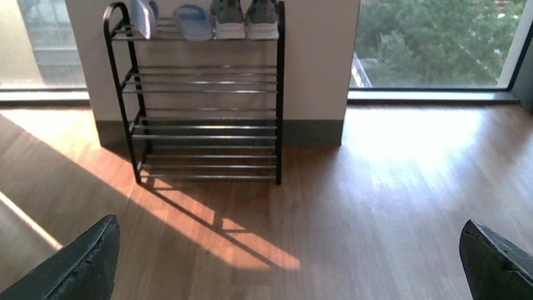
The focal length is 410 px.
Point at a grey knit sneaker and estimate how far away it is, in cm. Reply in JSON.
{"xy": [262, 19], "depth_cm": 111.9}
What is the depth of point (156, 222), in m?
1.165
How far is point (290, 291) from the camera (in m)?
0.979
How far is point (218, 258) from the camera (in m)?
1.056
